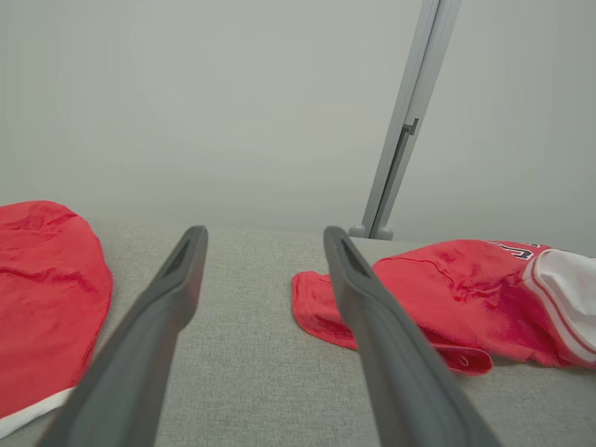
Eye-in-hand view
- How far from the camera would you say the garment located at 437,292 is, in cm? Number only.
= 28.4
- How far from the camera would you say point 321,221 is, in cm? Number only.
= 75.5
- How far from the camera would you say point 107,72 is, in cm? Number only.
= 56.4
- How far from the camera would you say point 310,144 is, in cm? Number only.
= 66.1
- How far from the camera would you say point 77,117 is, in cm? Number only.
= 60.2
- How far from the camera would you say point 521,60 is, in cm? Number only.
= 60.3
